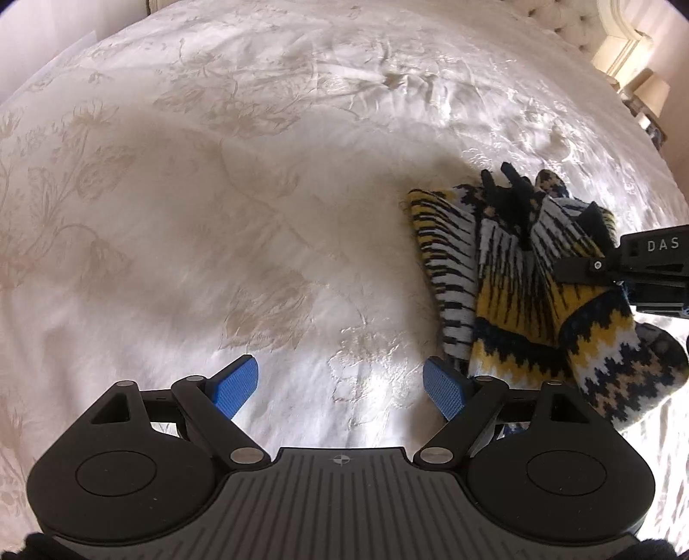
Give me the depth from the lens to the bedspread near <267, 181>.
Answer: 9.1 inches
